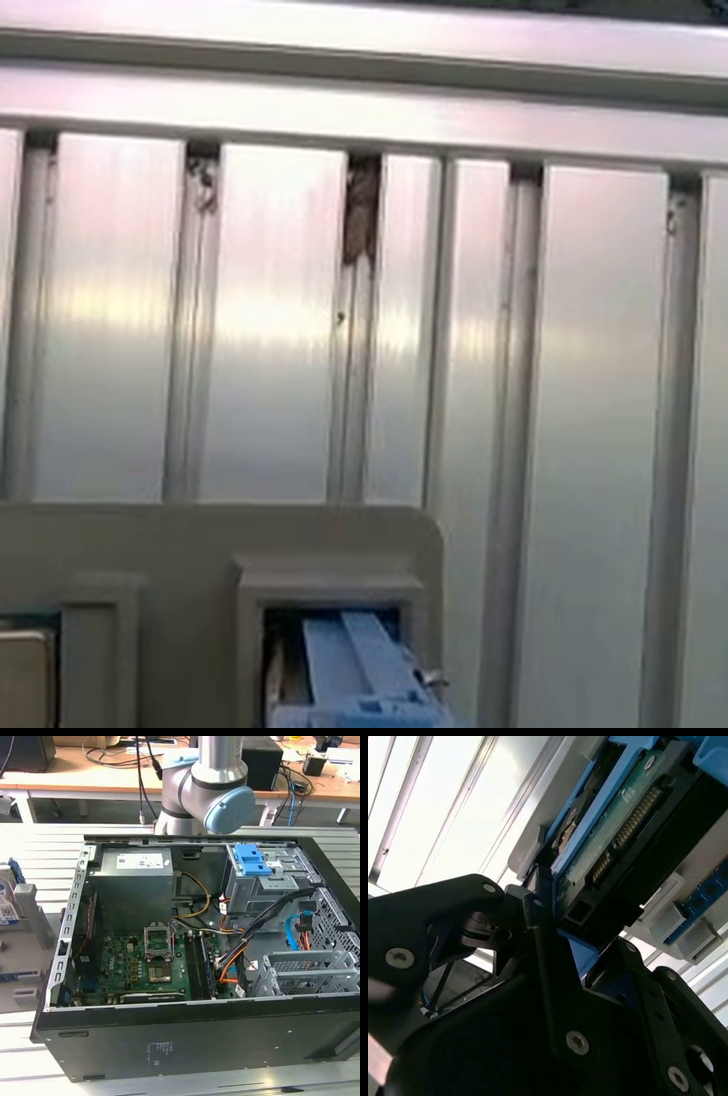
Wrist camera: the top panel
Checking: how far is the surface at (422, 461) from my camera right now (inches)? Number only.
10.7
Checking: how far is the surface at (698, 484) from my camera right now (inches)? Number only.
10.9
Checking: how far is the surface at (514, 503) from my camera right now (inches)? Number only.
10.8
